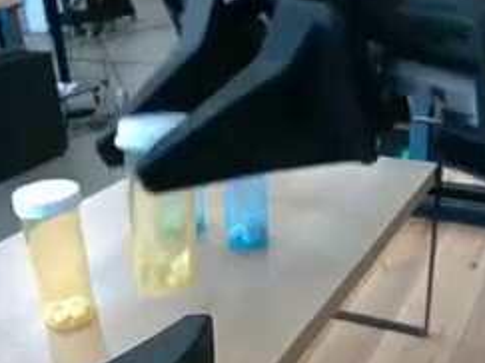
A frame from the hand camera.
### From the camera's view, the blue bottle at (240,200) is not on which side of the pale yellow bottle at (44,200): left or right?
Left.

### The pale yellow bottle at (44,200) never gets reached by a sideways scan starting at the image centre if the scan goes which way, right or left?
Right.

